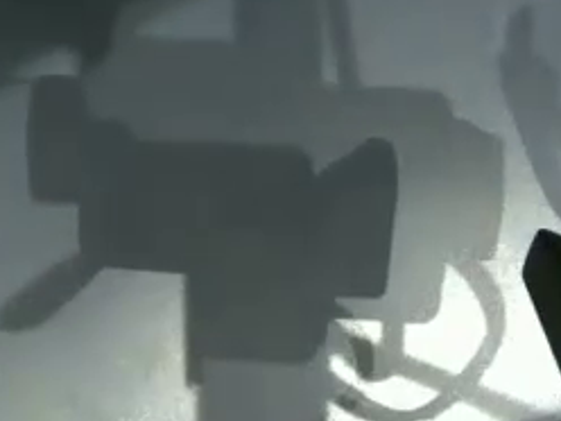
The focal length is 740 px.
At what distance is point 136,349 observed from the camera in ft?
0.60

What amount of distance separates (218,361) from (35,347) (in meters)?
0.05

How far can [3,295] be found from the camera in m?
0.18

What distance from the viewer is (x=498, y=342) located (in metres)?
0.18

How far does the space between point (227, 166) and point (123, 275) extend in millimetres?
37

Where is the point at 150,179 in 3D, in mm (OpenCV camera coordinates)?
(-32, -7, 180)

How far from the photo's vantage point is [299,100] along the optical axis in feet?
0.59

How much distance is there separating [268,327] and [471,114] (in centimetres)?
6.9

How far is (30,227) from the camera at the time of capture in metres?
0.18

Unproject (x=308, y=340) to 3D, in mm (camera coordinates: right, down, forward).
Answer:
(6, 33, 184)

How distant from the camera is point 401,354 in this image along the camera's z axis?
185 millimetres

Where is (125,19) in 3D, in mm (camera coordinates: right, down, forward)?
(-37, -45, 176)

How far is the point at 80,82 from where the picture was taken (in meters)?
0.18

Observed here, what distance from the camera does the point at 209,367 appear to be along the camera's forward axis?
0.18 meters

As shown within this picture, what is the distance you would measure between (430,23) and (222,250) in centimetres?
7.0

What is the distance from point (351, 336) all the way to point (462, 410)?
0.03 metres

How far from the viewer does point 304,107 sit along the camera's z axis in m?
0.18

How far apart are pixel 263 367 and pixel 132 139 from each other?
0.07 meters
